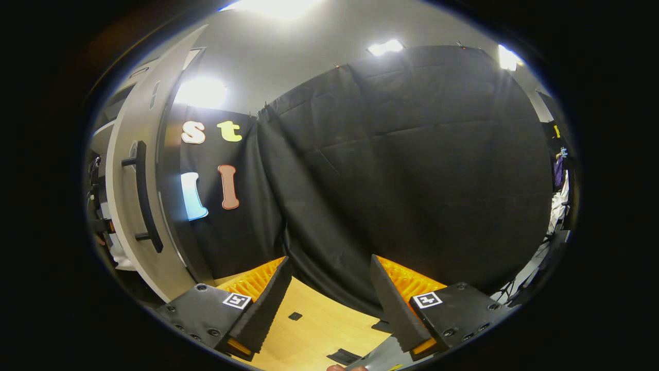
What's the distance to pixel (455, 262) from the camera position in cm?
51.9 cm.
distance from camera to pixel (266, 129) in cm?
125.1 cm.
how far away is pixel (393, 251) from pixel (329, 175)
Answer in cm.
57.3 cm.
